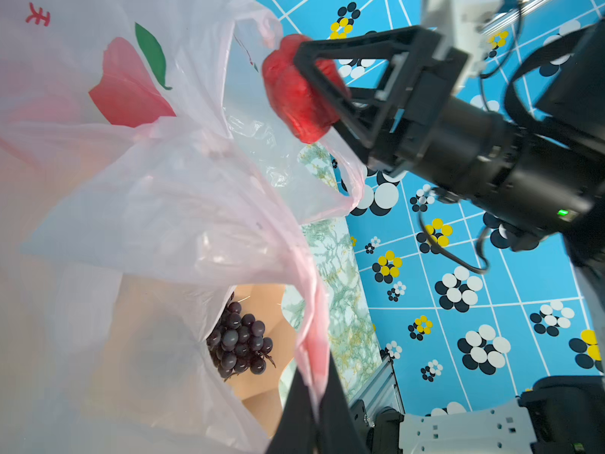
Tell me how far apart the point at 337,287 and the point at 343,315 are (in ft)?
0.214

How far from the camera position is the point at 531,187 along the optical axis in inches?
5.66

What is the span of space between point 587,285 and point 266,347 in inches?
12.67

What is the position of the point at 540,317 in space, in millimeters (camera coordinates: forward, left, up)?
(567, -546, -194)

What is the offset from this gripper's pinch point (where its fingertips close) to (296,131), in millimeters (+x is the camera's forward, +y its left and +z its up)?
(86, 8, 111)

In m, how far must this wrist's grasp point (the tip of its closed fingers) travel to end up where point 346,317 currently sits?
0.590

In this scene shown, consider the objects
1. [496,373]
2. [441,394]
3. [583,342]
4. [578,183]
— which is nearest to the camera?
[578,183]

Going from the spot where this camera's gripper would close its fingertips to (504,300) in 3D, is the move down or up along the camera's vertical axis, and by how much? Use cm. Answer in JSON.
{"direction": "down", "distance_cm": 12.4}

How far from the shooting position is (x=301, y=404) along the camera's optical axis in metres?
0.068

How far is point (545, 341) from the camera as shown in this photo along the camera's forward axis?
0.562 m

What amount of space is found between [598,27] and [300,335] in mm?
214

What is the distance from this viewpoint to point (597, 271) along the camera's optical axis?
0.144m

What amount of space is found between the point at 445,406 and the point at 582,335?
13.81 inches

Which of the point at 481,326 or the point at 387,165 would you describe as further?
the point at 481,326

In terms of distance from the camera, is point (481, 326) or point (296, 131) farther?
point (481, 326)

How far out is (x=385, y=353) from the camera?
765 millimetres

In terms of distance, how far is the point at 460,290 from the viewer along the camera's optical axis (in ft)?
2.178

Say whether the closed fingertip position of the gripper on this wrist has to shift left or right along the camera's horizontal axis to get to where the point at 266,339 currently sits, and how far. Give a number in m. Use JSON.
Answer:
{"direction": "left", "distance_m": 0.051}

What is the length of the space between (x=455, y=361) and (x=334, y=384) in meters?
0.773

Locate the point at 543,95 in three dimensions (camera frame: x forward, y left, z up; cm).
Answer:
(14.2, -14.6, 7.4)

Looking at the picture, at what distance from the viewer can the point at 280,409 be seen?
34.7 centimetres

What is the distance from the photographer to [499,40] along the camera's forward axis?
0.602 meters

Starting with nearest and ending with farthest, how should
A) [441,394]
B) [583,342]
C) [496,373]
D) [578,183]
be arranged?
[578,183] → [583,342] → [496,373] → [441,394]

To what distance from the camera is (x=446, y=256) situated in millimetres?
682

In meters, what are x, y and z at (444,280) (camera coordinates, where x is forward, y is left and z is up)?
(0.687, -0.391, -0.137)

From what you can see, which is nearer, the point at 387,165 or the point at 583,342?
the point at 387,165

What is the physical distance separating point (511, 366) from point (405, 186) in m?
0.489
